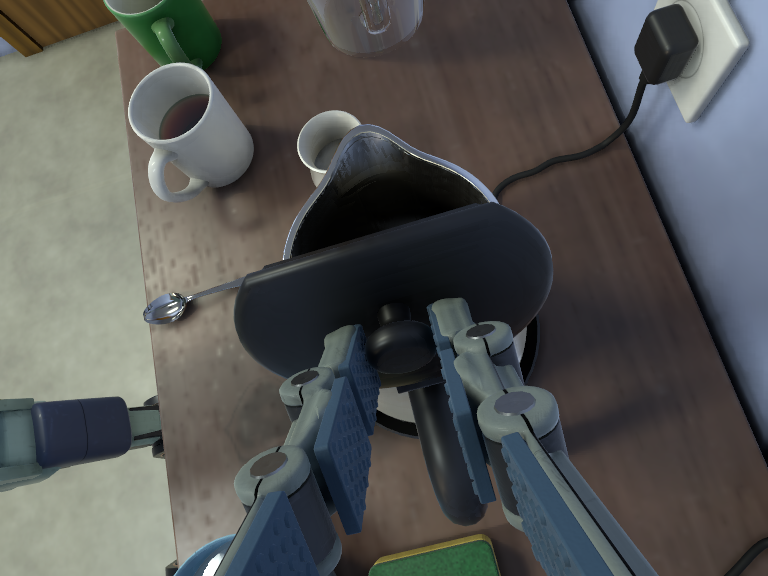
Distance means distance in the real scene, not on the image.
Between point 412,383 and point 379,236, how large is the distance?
9.8cm

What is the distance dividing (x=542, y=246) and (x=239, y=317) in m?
0.105

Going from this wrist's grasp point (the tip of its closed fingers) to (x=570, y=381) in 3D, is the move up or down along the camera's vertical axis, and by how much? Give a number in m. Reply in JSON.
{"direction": "down", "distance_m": 0.051}

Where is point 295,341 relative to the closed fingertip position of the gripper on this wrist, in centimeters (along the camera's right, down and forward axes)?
(-3.8, -0.7, 2.5)

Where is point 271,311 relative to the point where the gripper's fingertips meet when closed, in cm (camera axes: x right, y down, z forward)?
(-4.3, -1.8, 1.0)

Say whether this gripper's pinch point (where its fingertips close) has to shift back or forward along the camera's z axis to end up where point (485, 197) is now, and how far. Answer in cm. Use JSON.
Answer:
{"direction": "forward", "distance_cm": 10.6}

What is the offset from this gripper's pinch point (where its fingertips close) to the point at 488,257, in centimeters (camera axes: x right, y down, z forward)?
(2.7, -3.6, 0.5)

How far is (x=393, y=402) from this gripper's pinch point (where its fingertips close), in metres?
0.166

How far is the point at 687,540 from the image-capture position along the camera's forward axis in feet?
1.318

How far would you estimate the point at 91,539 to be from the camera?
1347 millimetres

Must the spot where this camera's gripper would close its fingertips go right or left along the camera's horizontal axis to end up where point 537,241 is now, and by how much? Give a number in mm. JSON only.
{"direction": "right", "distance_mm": 44}

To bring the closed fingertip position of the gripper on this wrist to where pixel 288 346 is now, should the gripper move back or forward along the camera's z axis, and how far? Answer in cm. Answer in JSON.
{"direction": "forward", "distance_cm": 2.7}

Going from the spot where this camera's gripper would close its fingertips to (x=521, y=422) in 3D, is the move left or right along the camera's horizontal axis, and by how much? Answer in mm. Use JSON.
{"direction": "right", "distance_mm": 20}

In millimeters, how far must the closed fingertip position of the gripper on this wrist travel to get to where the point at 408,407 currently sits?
178

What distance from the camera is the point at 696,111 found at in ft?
1.231

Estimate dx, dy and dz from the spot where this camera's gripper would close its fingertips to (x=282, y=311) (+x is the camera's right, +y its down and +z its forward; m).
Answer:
(-0.040, -0.018, 0.010)

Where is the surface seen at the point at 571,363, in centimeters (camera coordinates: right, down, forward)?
(15.6, 6.3, 44.7)

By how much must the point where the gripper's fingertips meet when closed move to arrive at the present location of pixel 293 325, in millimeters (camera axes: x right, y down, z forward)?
(-37, -13, 17)

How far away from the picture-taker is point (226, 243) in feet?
1.740

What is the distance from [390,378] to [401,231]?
85 millimetres
